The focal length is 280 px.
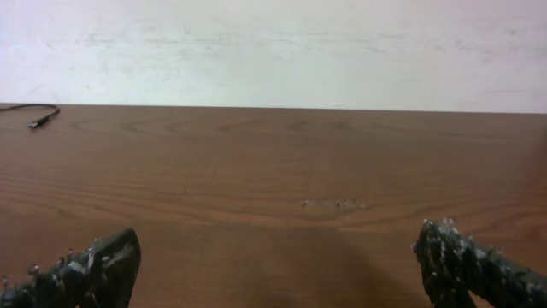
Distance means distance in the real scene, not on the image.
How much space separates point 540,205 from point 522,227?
0.199ft

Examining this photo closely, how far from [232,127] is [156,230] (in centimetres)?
26.3

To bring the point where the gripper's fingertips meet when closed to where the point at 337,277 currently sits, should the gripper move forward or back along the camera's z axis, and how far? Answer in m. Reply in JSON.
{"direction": "forward", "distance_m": 0.172}

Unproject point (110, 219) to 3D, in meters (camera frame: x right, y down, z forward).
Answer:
(-0.195, 0.081, 0.335)

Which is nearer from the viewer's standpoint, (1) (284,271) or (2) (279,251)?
(1) (284,271)

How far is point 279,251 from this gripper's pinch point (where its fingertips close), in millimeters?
211

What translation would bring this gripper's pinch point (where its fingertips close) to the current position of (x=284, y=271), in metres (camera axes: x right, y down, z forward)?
(0.013, 0.082, 0.178)

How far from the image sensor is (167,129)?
1.756ft

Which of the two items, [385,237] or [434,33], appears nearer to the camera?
[385,237]

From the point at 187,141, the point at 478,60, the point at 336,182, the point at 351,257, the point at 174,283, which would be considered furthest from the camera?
the point at 478,60

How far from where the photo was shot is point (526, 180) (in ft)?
1.278

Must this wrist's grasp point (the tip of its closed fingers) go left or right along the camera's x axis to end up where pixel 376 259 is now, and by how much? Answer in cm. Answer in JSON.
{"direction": "right", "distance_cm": 10.8}

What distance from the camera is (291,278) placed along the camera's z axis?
0.266 metres

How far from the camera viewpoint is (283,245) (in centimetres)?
30.0

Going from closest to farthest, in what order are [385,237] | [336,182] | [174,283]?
[174,283], [385,237], [336,182]

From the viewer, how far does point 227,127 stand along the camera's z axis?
540mm

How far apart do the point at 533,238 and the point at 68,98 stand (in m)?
0.863

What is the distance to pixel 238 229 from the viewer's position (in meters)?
0.320

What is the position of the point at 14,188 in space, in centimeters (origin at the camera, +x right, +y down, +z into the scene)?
(-36.1, 5.1, 38.7)

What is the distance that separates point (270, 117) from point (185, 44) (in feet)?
0.744

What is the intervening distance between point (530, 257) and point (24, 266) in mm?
519

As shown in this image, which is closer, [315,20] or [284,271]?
[284,271]

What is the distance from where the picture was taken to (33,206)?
0.356 metres

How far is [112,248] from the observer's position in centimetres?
8.3

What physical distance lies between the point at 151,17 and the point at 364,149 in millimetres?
475

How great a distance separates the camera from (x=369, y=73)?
1.842 feet

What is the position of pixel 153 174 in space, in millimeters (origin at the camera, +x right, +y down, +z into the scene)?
(-176, 32, 413)
